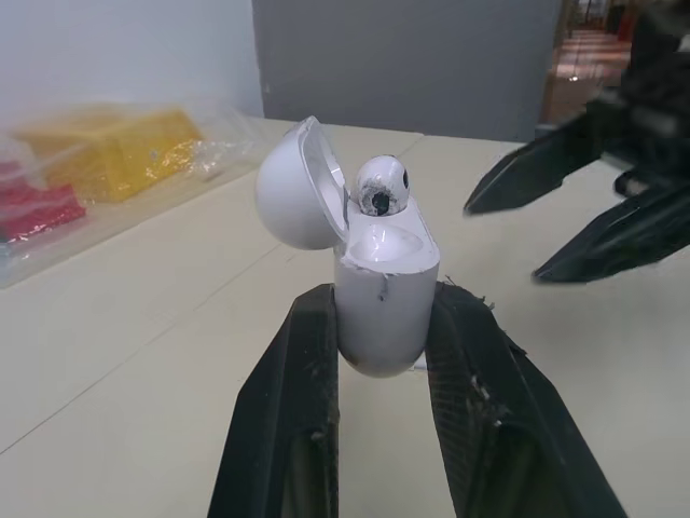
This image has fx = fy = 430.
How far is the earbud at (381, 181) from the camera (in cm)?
8.6
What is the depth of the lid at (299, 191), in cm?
7.9
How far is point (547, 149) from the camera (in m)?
0.184
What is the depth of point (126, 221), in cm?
42.5
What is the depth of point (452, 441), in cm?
7.1
